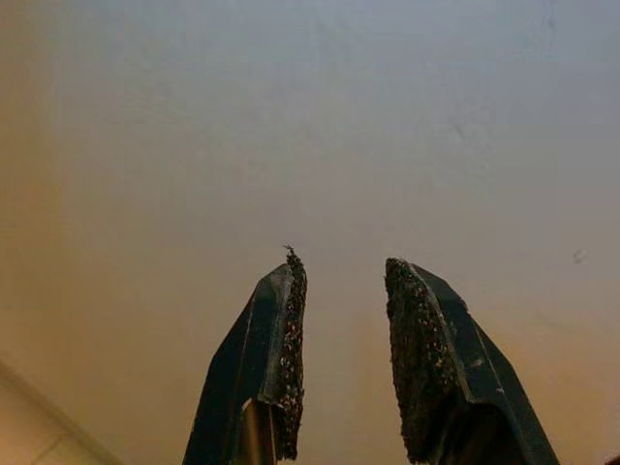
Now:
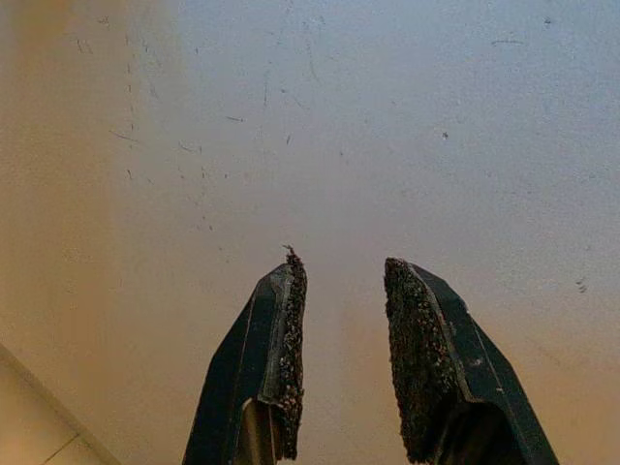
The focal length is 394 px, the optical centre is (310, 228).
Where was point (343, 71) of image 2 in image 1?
out of view
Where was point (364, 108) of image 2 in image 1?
out of view
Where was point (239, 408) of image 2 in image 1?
on the gripper
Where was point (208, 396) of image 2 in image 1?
on the gripper
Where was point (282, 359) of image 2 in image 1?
on the gripper
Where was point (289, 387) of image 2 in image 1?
on the gripper
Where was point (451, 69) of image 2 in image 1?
out of view
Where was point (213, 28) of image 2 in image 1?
out of view
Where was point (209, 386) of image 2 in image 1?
on the gripper
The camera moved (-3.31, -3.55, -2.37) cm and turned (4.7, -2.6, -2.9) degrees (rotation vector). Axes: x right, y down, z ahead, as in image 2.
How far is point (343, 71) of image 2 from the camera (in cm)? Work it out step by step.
In image 1: out of view, so can't triangulate
Depth ≈ 16.2 cm
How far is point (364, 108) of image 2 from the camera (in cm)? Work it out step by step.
In image 1: out of view, so can't triangulate
Depth ≈ 16.2 cm
